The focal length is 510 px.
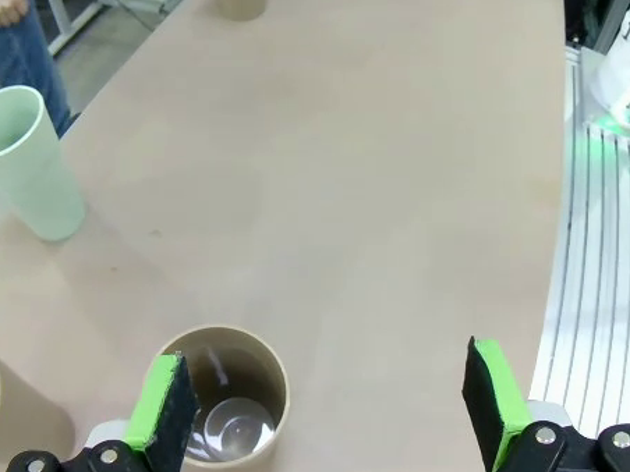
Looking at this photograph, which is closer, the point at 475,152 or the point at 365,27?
the point at 475,152

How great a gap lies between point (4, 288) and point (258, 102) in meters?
0.372

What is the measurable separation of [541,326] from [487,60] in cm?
39.9

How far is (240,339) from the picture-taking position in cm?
30.5

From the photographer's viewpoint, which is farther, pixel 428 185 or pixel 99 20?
pixel 99 20

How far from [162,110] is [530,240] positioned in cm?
46.2

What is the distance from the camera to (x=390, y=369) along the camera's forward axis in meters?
0.449

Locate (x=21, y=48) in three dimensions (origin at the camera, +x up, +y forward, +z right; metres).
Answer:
(0.459, 1.035, -0.717)

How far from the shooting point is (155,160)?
0.557 meters

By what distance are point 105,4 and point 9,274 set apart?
2136mm

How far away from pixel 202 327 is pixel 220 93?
0.400 metres

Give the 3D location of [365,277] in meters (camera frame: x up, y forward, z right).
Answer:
(-0.041, 0.495, 0.050)

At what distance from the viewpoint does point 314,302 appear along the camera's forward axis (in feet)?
1.571

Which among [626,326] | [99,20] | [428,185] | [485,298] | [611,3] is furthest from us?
[99,20]

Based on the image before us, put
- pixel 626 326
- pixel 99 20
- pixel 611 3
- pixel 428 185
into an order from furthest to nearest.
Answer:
pixel 99 20, pixel 611 3, pixel 626 326, pixel 428 185

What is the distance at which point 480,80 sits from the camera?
2.138ft

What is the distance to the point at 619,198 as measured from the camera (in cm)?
73.7

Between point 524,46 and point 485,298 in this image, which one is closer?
point 485,298

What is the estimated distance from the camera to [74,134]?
57.4 centimetres

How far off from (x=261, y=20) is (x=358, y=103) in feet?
0.721

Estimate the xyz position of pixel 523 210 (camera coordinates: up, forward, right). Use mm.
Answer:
(26, 544, 238)

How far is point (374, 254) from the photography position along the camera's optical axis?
20.03 inches

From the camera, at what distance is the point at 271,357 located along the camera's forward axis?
29.6 cm
